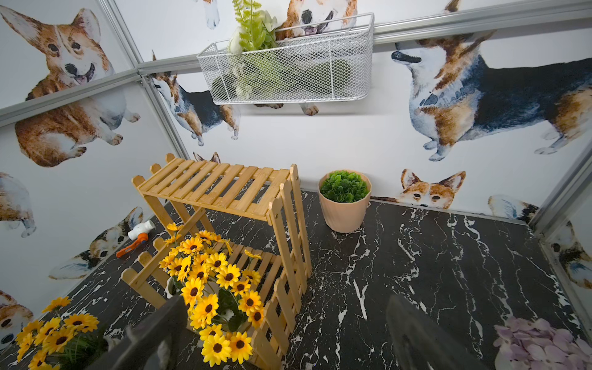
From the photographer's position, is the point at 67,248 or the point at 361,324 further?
the point at 67,248

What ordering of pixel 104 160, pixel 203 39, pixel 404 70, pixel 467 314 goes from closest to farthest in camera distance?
pixel 467 314 < pixel 404 70 < pixel 203 39 < pixel 104 160

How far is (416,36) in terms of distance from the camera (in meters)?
0.406

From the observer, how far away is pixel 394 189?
0.641 meters

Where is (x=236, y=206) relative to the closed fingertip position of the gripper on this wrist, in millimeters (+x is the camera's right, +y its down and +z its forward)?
(-76, -25, 208)

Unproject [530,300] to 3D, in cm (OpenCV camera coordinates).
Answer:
(46.5, 20.0, 39.4)

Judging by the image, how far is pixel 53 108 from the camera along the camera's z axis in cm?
54.5

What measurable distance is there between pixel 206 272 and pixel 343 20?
1.791ft

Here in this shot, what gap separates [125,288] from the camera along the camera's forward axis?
22.23 inches

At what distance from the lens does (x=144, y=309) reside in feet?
1.671

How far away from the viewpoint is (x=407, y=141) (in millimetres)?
547

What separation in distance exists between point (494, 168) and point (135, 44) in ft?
3.653

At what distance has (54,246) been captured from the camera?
59.2 cm

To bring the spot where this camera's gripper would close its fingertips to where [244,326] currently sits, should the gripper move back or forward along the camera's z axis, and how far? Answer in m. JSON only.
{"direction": "forward", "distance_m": 0.253}

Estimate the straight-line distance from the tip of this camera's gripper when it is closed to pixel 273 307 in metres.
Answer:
0.253

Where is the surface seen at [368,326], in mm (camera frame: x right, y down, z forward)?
(160, 254, 405)

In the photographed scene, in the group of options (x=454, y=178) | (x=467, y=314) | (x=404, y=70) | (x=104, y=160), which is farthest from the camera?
(x=104, y=160)

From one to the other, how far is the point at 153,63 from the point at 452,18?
0.820m

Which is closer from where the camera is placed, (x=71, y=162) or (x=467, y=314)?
(x=467, y=314)

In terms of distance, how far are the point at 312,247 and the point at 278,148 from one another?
1.107ft

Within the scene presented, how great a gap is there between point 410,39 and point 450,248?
444 millimetres

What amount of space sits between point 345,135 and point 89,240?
86.3 centimetres

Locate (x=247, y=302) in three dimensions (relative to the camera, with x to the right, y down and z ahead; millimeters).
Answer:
(-66, 175, 337)

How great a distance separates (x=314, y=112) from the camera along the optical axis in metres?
0.600

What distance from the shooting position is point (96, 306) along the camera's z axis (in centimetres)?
53.7

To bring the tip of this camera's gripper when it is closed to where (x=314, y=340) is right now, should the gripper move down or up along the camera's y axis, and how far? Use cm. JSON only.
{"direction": "down", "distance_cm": 22.7}
